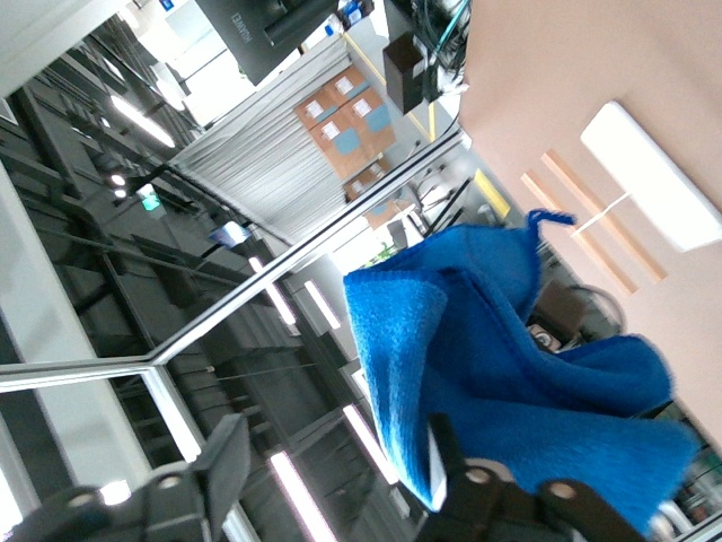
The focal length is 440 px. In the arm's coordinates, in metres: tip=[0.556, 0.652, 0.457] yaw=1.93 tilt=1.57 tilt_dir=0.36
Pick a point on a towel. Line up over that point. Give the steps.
Towel: pixel (440, 313)
Where the gripper would land: (397, 390)
Offset right in the image ~ -0.013 m, ignoring height (the point only appears right of the landing spot because of the viewpoint)
Offset up in the image ~ -0.009 m, ignoring height (the point only appears above the landing spot because of the viewpoint)
Image right, in the arm's axes = (cos(yaw), sin(yaw)) = (cos(1.93), sin(1.93)) = (-0.352, 0.936)
Image up, in the arm's axes = (-sin(yaw), cos(yaw)) = (-0.936, -0.352)
Move = offset right * image right + offset up * image up = -0.013 * (-0.352, 0.936) + (-0.009) * (-0.936, -0.352) = (0.013, -0.009) m
Goal = tip + move = (0.556, 0.652) + (0.013, -0.009) = (0.569, 0.643) m
Distance to move = sqrt(0.013**2 + (-0.009)**2) = 0.016 m
Lined up already (within 0.02 m)? 0.016 < 0.02, so yes
